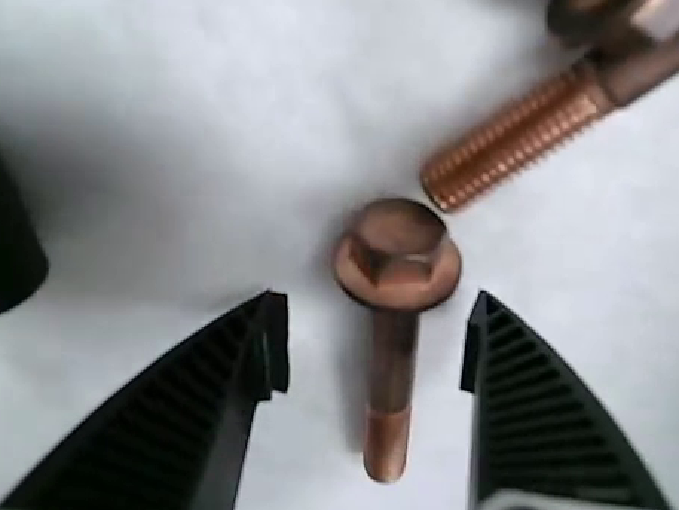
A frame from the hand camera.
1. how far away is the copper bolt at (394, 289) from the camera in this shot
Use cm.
11.0 cm
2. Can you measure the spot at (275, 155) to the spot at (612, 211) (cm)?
6.1 cm
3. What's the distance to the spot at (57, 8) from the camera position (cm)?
9.3 cm
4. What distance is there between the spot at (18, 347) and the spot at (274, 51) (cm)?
7.9 cm
